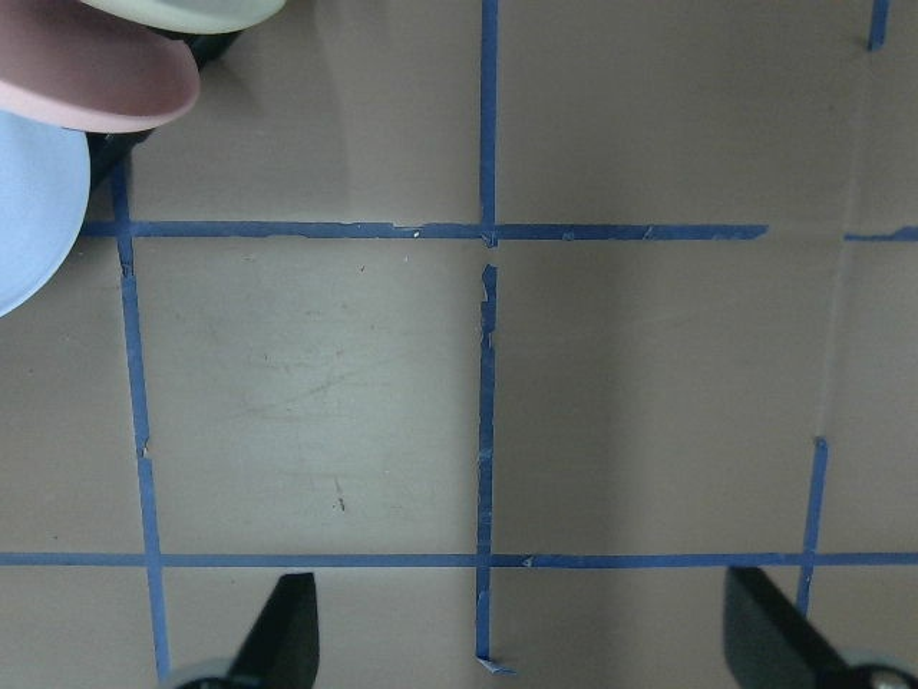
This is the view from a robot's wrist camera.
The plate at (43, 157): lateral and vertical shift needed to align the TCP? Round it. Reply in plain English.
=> Approximately 0.27 m to the left and 0.14 m up.
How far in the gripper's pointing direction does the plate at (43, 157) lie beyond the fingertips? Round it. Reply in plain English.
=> Roughly 0.26 m.
